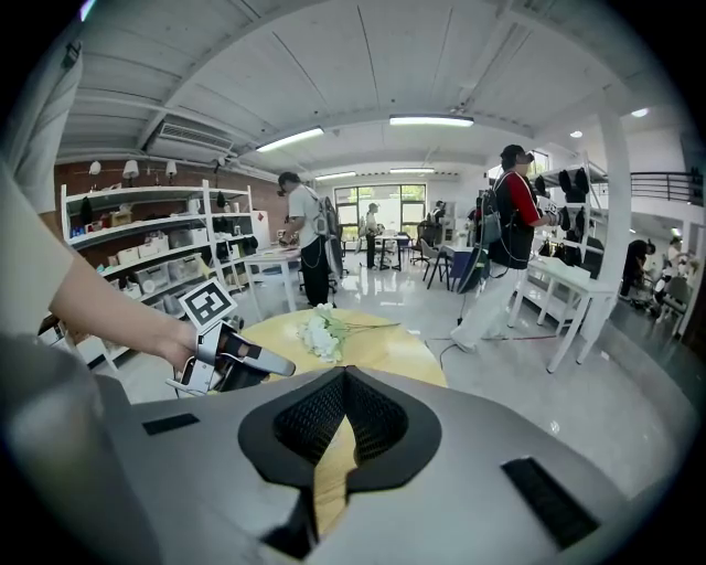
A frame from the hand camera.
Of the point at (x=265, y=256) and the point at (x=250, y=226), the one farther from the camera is the point at (x=250, y=226).
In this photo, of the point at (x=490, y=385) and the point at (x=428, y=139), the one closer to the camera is the point at (x=490, y=385).
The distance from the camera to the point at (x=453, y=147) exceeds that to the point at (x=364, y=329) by 2.3 meters.
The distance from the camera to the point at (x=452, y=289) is 2.5 meters.
